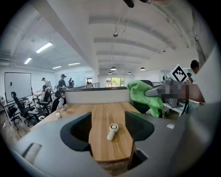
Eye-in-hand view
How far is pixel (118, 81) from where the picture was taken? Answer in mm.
5951 millimetres
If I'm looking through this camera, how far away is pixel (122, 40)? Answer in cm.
263.5 centimetres
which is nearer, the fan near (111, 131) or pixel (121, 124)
the fan near (111, 131)
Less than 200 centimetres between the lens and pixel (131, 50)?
no
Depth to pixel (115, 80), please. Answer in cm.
591.3 centimetres
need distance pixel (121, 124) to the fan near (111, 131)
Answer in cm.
14.0 centimetres
